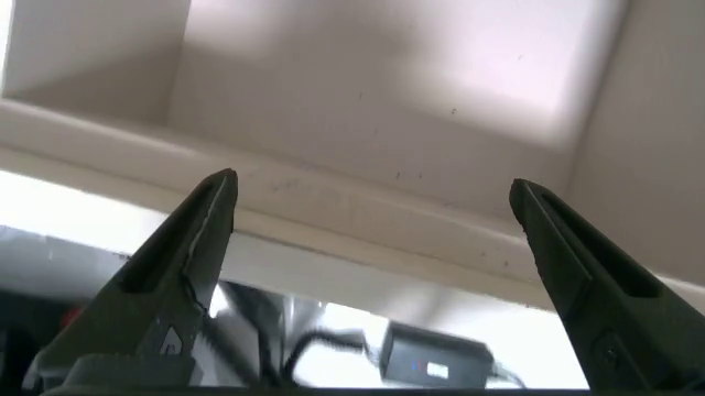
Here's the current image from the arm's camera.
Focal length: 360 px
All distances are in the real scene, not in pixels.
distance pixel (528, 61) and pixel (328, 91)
Looks like 17 centimetres.
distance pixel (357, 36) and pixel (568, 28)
Looks like 18 centimetres.
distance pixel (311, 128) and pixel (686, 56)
Looks like 26 centimetres.
